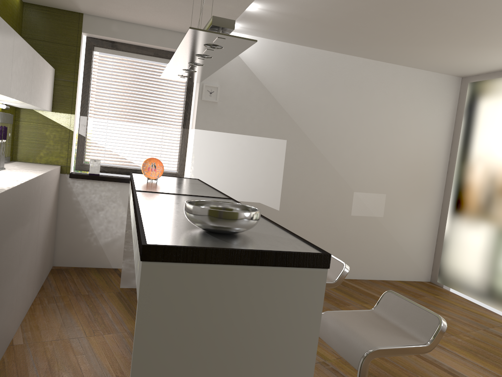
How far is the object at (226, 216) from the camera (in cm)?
177.3
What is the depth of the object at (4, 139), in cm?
348.0
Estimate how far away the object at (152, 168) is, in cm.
357.2
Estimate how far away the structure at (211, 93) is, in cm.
480.5
